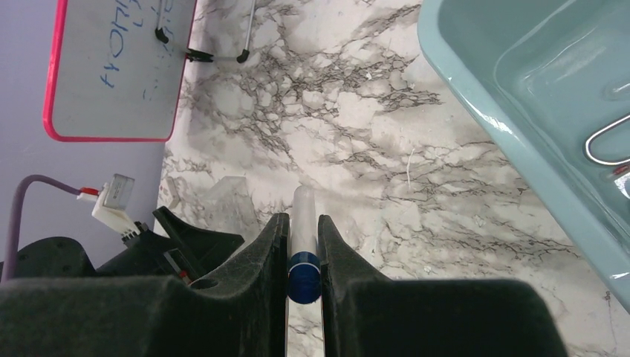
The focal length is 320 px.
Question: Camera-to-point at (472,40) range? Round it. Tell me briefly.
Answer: Somewhere near 20 cm.

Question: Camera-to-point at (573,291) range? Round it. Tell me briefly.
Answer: Somewhere near 24 cm.

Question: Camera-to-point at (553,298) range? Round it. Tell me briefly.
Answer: Somewhere near 25 cm.

